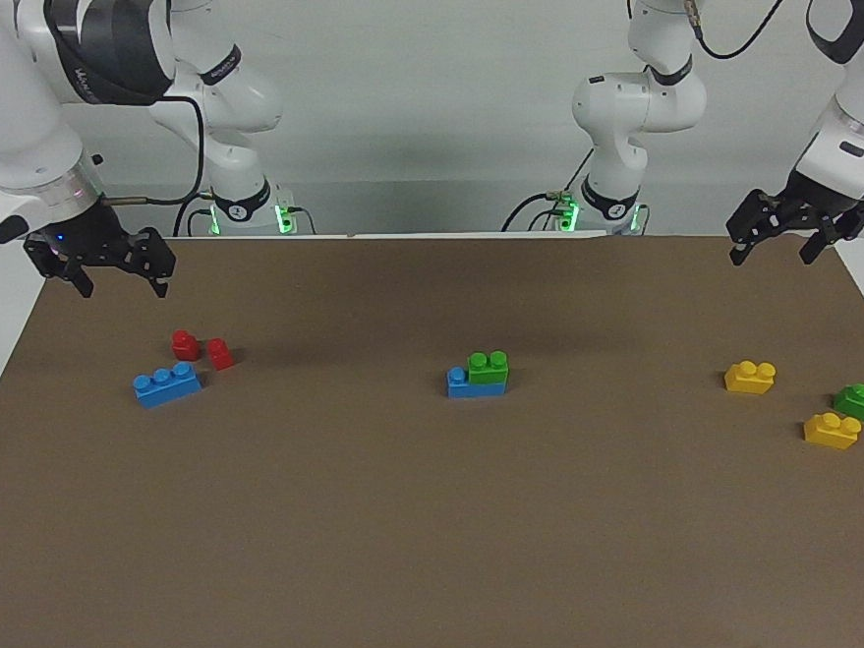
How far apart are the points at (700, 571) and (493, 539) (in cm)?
29.5
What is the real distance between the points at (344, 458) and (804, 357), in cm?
83.4
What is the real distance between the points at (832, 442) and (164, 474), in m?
1.062
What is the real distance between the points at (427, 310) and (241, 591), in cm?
56.9
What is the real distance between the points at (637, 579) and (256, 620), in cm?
53.2
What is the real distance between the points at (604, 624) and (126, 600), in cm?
65.4
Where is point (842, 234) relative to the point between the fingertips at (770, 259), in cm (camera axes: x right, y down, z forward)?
6.4, -2.3, -3.9
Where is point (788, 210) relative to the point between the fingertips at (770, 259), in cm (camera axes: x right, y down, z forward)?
-2.6, -4.0, -8.3
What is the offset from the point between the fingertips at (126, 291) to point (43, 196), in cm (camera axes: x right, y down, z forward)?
2.3, -6.8, -19.6
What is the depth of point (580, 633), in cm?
80.8
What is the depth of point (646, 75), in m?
1.120
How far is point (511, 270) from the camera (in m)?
1.201
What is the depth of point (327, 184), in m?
1.901
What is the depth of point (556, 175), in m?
1.912
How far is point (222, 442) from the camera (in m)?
0.968
